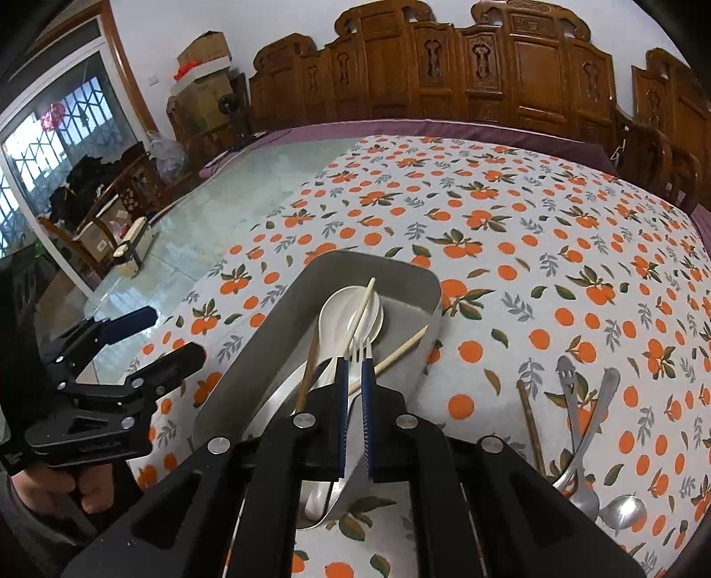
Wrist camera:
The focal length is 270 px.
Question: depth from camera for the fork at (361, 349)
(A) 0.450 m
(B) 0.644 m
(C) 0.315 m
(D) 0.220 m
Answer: (D) 0.220 m

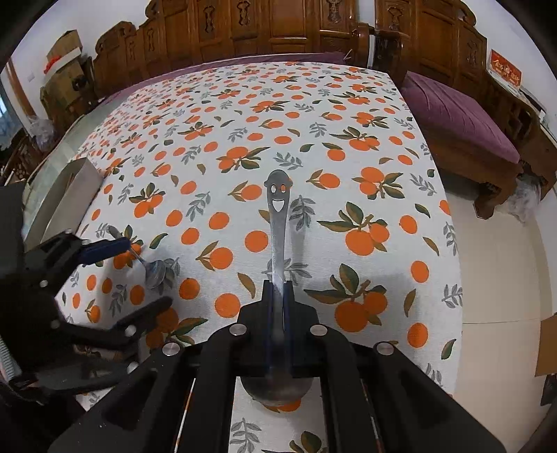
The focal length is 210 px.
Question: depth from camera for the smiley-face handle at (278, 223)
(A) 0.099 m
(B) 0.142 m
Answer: (B) 0.142 m

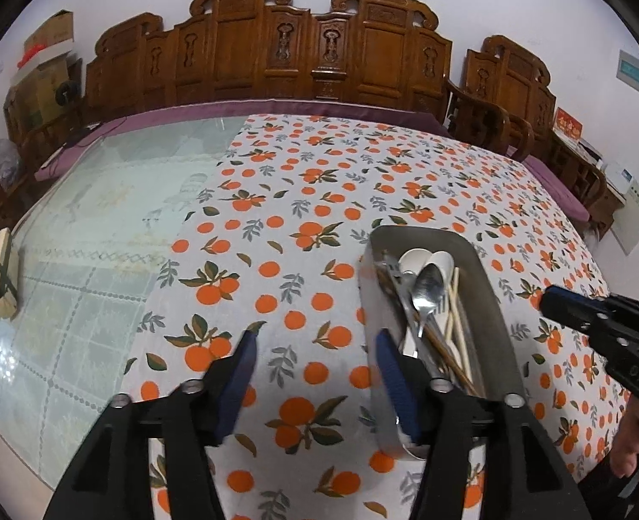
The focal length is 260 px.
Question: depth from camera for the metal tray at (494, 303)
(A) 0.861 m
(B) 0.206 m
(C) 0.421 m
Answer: (B) 0.206 m

